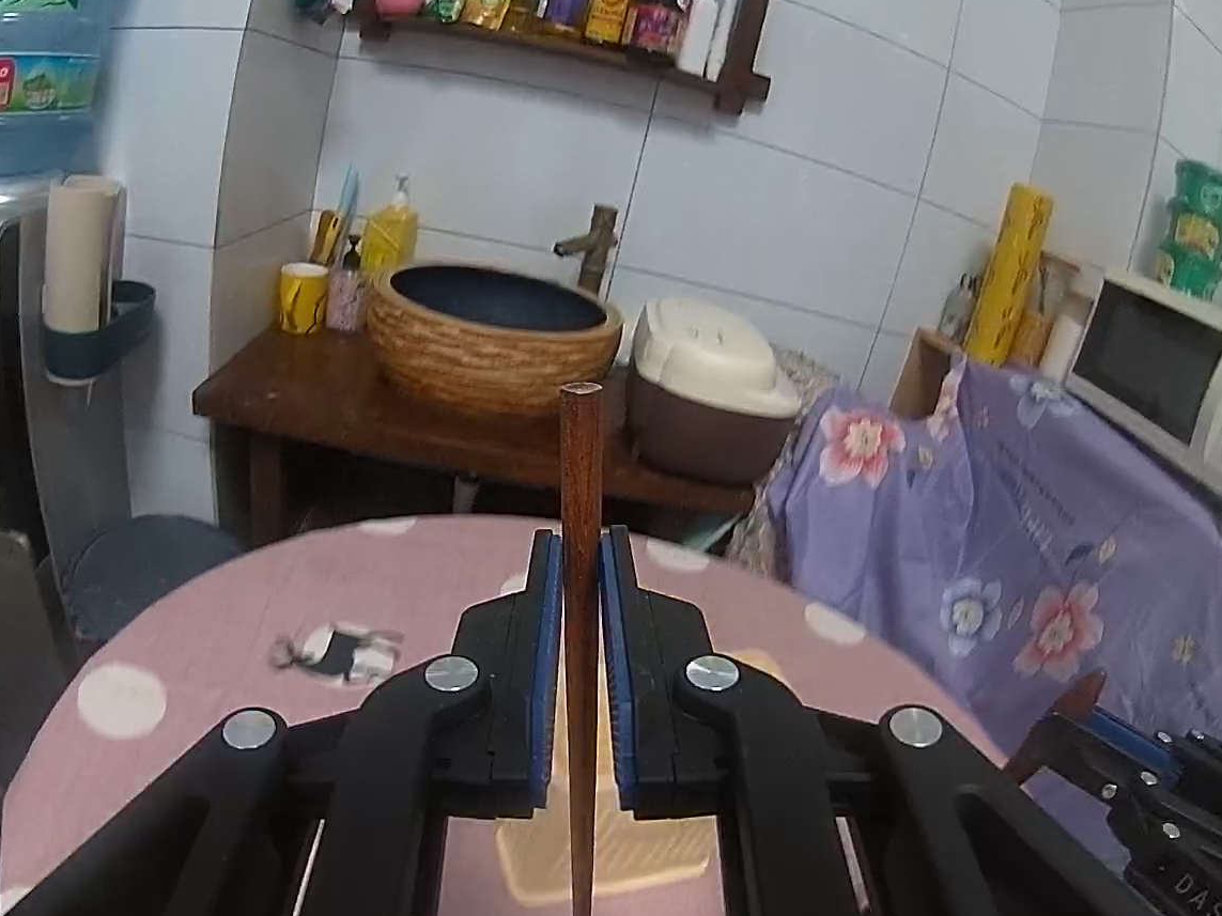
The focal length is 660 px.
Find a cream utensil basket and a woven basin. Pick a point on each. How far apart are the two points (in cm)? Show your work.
Cream utensil basket: at (613, 862), depth ≈ 29.6 cm
Woven basin: at (495, 348), depth ≈ 82.5 cm
Gap in the image plane ≈ 33.5 cm
Depth gap = 82.5 − 29.6 = 52.9 cm
Total distance = √(gap in the image plane² + depth gap²) = √(33.5² + 52.9²) = 62.6 cm
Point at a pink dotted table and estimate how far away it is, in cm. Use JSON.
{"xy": [206, 626], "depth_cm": 43.6}
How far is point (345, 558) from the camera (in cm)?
56.9
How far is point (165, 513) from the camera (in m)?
0.925
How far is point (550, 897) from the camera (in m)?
0.302
